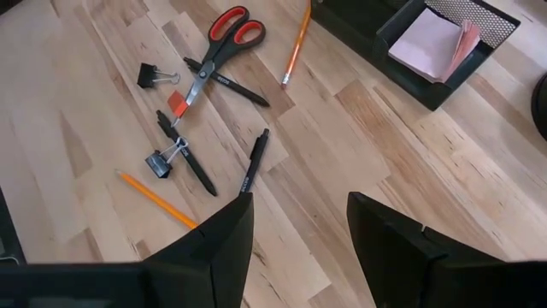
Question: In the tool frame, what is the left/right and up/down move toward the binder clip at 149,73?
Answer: Left: 7.4 inches, then up: 1.1 inches.

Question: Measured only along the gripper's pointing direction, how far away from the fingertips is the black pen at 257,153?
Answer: About 8.6 inches.

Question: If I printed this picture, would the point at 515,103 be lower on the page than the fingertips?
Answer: No.

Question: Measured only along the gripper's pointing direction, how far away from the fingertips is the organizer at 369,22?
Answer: About 10.5 inches.

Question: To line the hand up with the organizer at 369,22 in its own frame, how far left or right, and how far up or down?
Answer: Right: 3.8 inches, then up: 3.4 inches.

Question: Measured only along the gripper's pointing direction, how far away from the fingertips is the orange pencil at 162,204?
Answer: About 7.9 inches.

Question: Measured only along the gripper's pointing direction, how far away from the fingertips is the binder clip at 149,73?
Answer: About 11.7 inches.

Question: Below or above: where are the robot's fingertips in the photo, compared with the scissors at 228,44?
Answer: Below.

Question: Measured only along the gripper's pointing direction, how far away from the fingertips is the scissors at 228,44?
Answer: About 12.0 inches.

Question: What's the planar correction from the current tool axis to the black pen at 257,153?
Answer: Left: 1.4 inches, then down: 2.4 inches.

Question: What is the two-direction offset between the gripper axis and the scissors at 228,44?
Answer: Left: 3.1 inches, then up: 2.5 inches.

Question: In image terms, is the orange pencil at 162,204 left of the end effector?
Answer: yes

